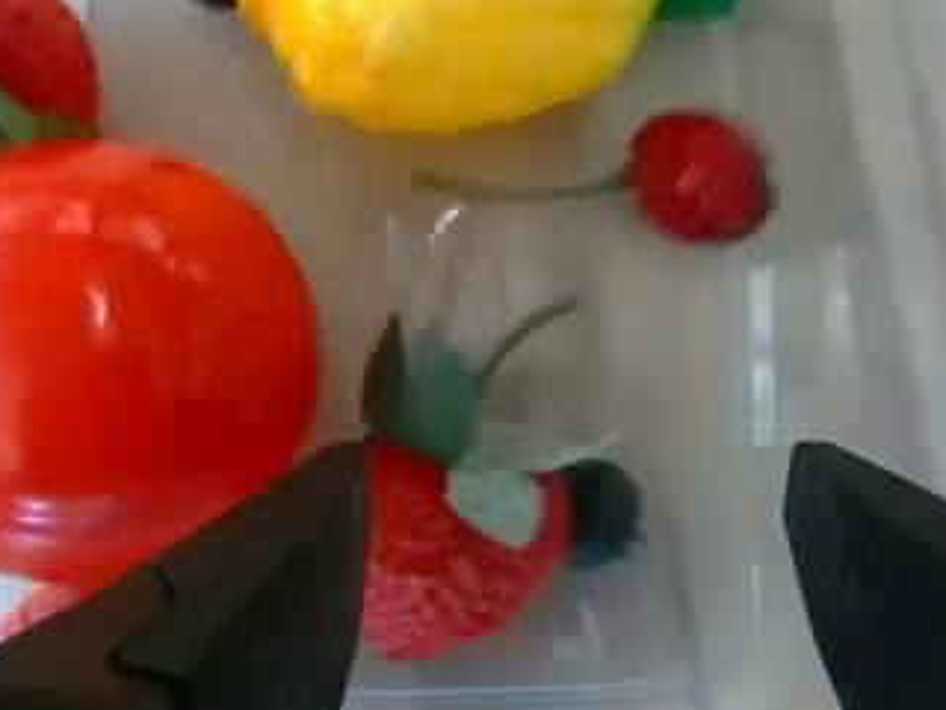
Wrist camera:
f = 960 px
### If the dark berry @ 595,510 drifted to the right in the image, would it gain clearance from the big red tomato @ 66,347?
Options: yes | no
yes

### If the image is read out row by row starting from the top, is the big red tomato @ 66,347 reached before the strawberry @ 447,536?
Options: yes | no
yes

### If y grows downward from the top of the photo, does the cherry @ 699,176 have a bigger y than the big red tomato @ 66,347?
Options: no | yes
no

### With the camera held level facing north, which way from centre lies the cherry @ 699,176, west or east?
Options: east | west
east

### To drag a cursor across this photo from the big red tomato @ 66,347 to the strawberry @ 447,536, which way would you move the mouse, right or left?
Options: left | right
right

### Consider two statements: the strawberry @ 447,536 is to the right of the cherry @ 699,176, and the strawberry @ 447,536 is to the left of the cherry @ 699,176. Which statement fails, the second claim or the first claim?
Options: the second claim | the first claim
the first claim

